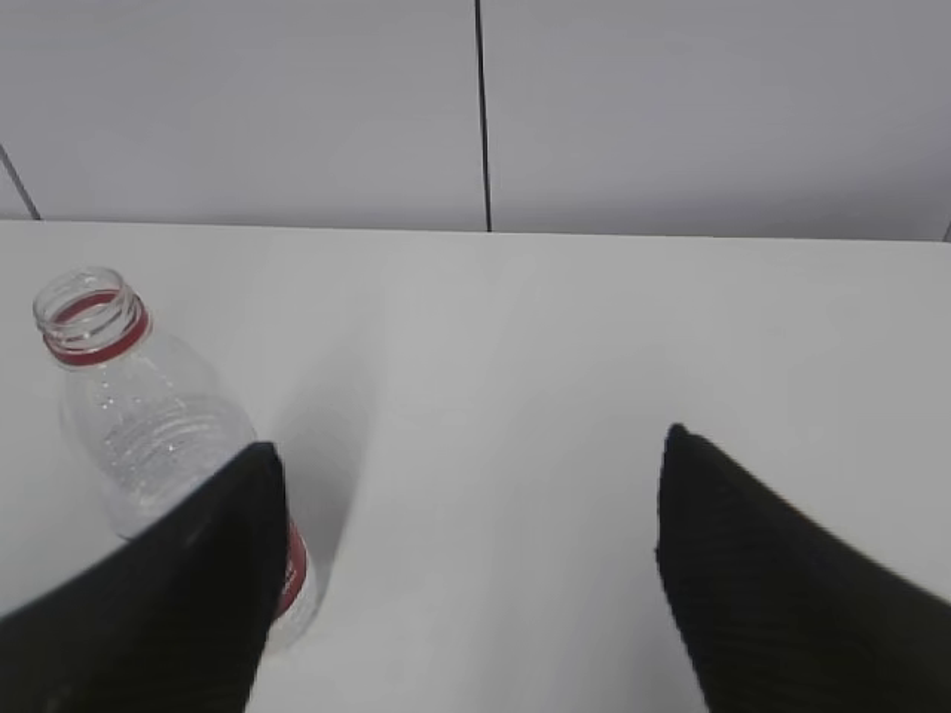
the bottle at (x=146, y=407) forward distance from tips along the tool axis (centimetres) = 12.7
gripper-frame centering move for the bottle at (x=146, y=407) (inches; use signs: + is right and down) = -4.4, 2.3
